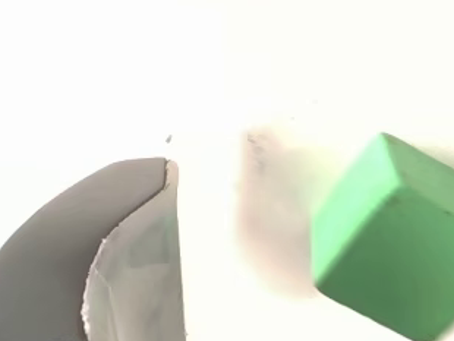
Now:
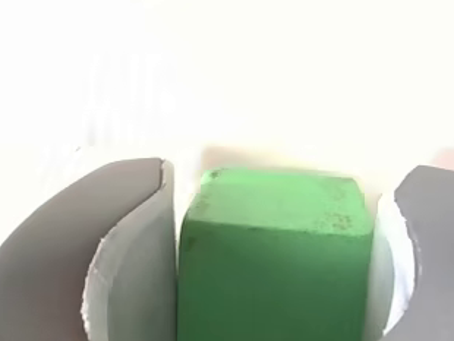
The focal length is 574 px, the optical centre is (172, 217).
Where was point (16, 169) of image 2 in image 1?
[100, 166]
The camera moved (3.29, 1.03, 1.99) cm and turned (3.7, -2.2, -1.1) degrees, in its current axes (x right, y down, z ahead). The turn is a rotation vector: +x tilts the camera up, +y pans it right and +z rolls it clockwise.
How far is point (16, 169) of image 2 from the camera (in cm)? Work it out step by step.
Same point in image 1: (100, 166)
Lens distortion: small
Corrected for the turn = (100, 166) rotated by (-3.7, 2.2, 1.1) degrees = (123, 202)
Parallax in x = 123 - 16 = 107 px
Pixels from centre = 123 - 172 = -49 px
Depth = (focal length · move right - pixels from centre · move ahead) / parallax = (574 · 3.29 - (-49) · 1.99) / 107 = (1888.46 - (-97.51)) / 107 = 1985.97 / 107 = 18.6 cm
